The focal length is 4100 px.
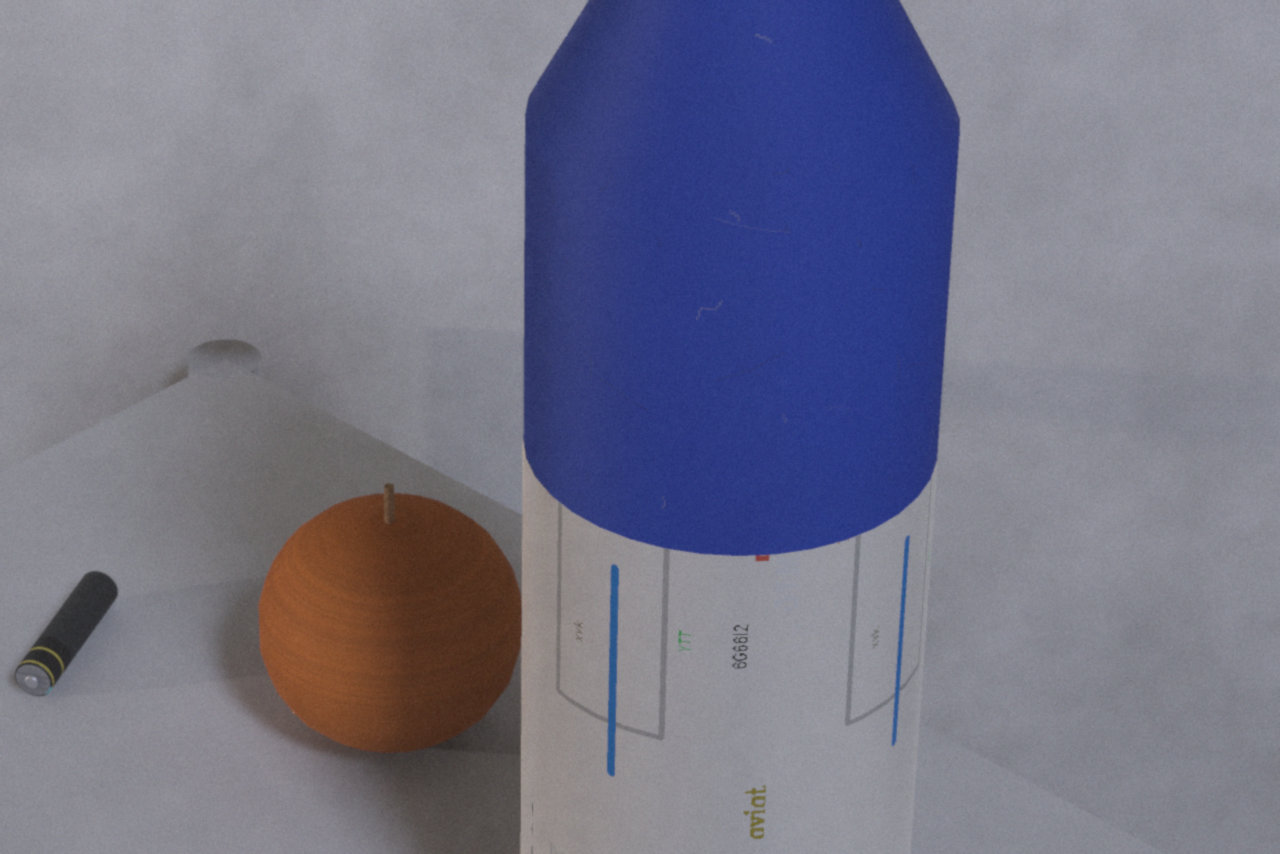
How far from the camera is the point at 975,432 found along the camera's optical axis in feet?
4.180

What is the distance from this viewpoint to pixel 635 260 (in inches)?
31.62

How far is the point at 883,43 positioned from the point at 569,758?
0.177 meters

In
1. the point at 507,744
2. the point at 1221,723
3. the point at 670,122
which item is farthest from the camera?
the point at 1221,723

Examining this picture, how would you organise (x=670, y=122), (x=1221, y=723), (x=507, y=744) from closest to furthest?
(x=670, y=122)
(x=507, y=744)
(x=1221, y=723)

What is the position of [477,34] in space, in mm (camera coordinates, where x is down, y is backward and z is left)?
(-112, -1176, 47)

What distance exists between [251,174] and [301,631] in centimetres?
22.7

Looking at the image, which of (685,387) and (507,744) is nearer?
(685,387)

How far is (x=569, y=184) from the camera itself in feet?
2.648

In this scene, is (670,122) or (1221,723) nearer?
(670,122)

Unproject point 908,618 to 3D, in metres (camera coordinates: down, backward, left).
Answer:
(0.041, -0.869, -0.057)

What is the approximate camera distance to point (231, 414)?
3.824 ft

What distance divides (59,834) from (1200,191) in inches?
16.78

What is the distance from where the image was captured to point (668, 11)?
0.794 m

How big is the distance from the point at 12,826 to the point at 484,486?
0.287m

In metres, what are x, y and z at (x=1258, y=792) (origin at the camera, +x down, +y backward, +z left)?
(0.122, -1.368, -0.206)

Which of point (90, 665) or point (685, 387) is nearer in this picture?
point (685, 387)

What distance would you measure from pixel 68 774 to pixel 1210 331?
41.8 centimetres

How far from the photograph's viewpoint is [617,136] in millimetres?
799

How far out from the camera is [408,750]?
1.020 meters

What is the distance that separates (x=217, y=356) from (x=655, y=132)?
418 mm

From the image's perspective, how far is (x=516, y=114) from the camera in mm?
1192

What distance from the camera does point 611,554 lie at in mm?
843
